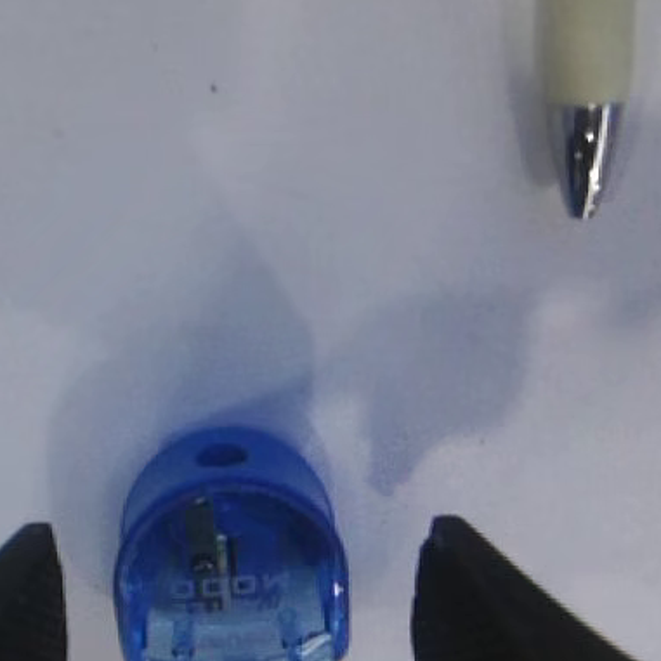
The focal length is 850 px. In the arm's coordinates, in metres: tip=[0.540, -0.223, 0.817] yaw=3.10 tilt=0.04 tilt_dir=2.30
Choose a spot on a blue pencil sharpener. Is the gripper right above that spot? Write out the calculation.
Blue pencil sharpener: pixel (229, 562)
Where the gripper would land: (234, 528)
Gap right in the picture: about -0.001 m
Gap up in the picture: about -0.006 m
Picture right, in the arm's axes = (cos(yaw), sin(yaw)) = (cos(3.10), sin(3.10)) = (-0.999, 0.042)
Picture up, in the arm's axes = (-sin(yaw), cos(yaw)) = (-0.042, -0.999)
Move = gap right * picture right + gap up * picture up = -0.001 * (-0.999, 0.042) + (-0.006) * (-0.042, -0.999) = (0.001, 0.006) m
Target = tip + move = (0.540, -0.223) + (0.001, 0.006) = (0.541, -0.217) m
Length of the move = sqrt(0.001^2 + 0.006^2) = 0.006 m
Lined up (within 0.02 m)? 0.006 < 0.02, so yes
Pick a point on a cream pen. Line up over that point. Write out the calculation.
Cream pen: pixel (587, 87)
Where the gripper would land: (234, 528)
Gap right in the picture: about 0.048 m
Gap up in the picture: about 0.059 m
Picture right, in the arm's axes = (cos(yaw), sin(yaw)) = (cos(3.10), sin(3.10)) = (-0.999, 0.042)
Picture up, in the arm's axes = (-sin(yaw), cos(yaw)) = (-0.042, -0.999)
Move = gap right * picture right + gap up * picture up = 0.048 * (-0.999, 0.042) + 0.059 * (-0.042, -0.999) = (-0.050, -0.057) m
Target = tip + move = (0.540, -0.223) + (-0.050, -0.057) = (0.490, -0.280) m
Length of the move = sqrt((-0.050)^2 + (-0.057)^2) = 0.076 m
Lined up before the move (within 0.02 m)? 0.076 >= 0.02, so no
